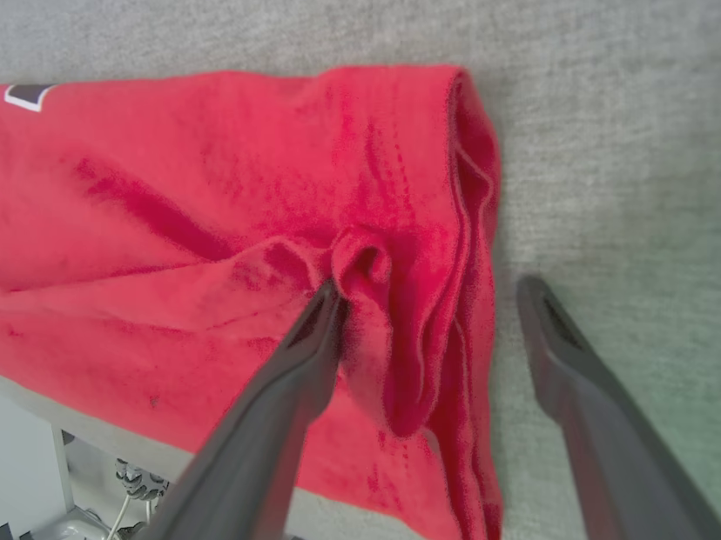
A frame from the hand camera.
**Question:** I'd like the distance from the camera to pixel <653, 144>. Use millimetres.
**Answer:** 71 millimetres

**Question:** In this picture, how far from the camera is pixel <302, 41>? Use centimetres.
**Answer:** 10.7 centimetres

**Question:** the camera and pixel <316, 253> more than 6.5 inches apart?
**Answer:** no

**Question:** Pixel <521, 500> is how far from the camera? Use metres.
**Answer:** 0.107 metres

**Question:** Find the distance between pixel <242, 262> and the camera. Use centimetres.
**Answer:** 11.9 centimetres

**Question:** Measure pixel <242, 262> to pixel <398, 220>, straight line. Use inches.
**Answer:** 1.8 inches

